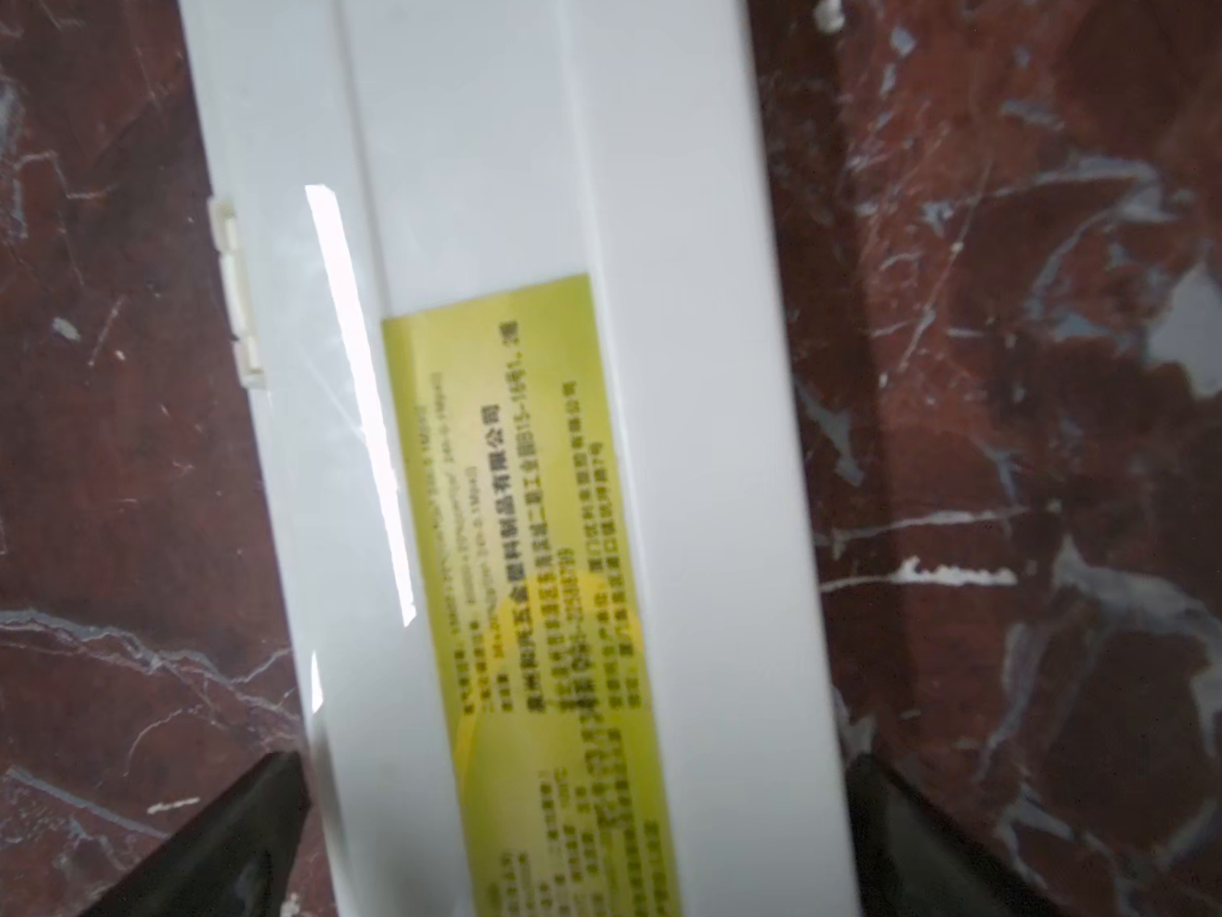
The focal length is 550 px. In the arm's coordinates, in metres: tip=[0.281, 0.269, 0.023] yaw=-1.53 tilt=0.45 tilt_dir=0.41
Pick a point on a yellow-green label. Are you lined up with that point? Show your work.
Yellow-green label: pixel (520, 524)
Spot straight below the gripper: (569, 775)
Gap right in the picture: about -0.003 m
Gap up in the picture: about 0.043 m
Picture right, in the arm's axes = (cos(yaw), sin(yaw)) = (cos(-1.53), sin(-1.53)) = (0.041, -0.999)
Picture up, in the arm's axes = (-sin(yaw), cos(yaw)) = (0.999, 0.041)
Move = gap right * picture right + gap up * picture up = -0.003 * (0.041, -0.999) + 0.043 * (0.999, 0.041) = (0.043, 0.005) m
New position = tip + move = (0.281, 0.269) + (0.043, 0.005) = (0.324, 0.274) m
Distance to move = sqrt(0.043^2 + 0.005^2) = 0.043 m
Lined up (within 0.02 m)? 0.043 >= 0.02, so no
